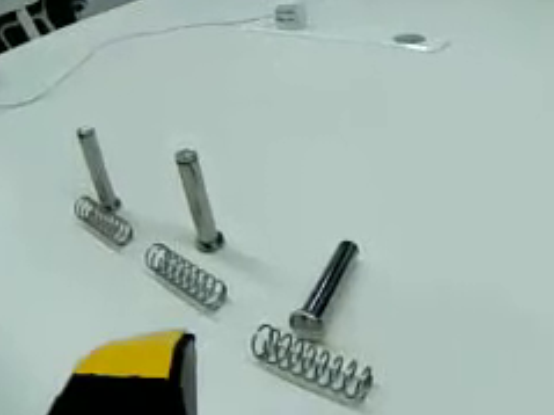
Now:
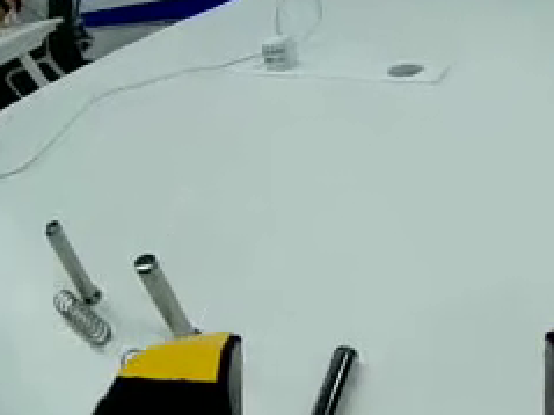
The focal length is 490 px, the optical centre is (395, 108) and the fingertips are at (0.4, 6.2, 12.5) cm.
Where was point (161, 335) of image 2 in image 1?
[183, 238]
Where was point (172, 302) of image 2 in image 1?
[202, 199]
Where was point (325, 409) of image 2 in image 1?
[327, 287]
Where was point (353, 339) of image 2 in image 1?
[358, 243]
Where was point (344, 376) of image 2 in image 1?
[346, 264]
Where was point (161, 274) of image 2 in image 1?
[197, 170]
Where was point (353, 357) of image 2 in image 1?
[355, 252]
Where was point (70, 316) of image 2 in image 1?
[90, 220]
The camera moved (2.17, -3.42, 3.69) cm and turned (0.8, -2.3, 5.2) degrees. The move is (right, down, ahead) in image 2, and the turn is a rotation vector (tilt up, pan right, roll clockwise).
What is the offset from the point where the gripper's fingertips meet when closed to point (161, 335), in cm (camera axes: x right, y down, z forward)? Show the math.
Same point in image 1: (183, 238)
Lens distortion: too large to triangulate
Depth by eye: about 22.3 cm
Right of the camera: about -12.7 cm
Down from the camera: about 12.3 cm
Offset = (right, down, depth) - fingertips = (-12.7, 12.3, 22.3) - (0.4, 6.2, 12.5) = (-13.1, 6.1, 9.8) cm
Would closing now pinch that exact spot? no
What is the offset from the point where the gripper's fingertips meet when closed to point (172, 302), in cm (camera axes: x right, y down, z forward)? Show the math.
Same point in image 1: (202, 199)
Lens distortion: too large to triangulate
Depth by eye: about 20.6 cm
Right of the camera: about -10.8 cm
Down from the camera: about 9.4 cm
Offset = (right, down, depth) - fingertips = (-10.8, 9.4, 20.6) - (0.4, 6.2, 12.5) = (-11.2, 3.2, 8.1) cm
Would closing now pinch that exact spot? no
